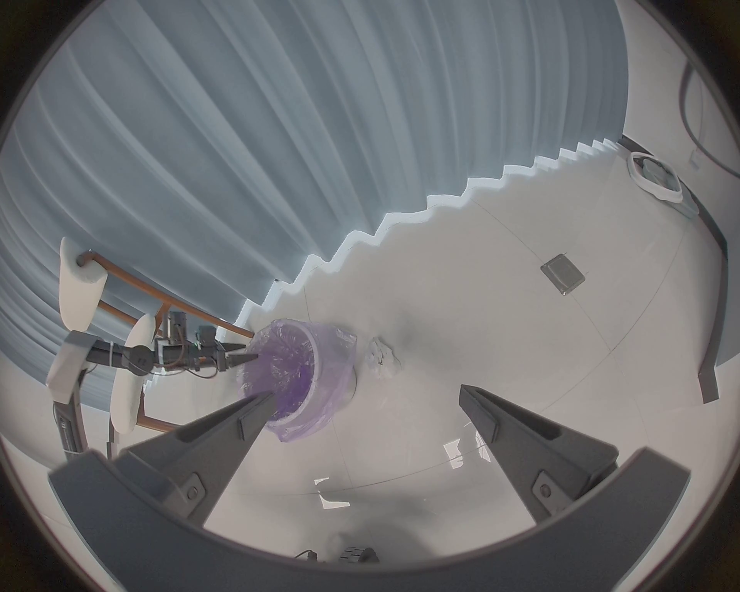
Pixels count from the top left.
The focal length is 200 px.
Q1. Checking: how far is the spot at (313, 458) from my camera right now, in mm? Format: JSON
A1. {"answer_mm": 469}

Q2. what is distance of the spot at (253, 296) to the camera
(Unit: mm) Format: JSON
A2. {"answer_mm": 785}

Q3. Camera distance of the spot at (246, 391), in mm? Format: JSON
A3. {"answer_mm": 384}

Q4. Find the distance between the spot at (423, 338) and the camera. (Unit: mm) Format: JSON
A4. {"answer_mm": 544}

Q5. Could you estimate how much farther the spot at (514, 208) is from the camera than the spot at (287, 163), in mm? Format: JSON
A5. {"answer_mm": 133}

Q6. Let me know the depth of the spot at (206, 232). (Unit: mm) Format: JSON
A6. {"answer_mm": 553}

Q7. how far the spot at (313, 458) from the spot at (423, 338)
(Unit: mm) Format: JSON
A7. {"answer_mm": 478}

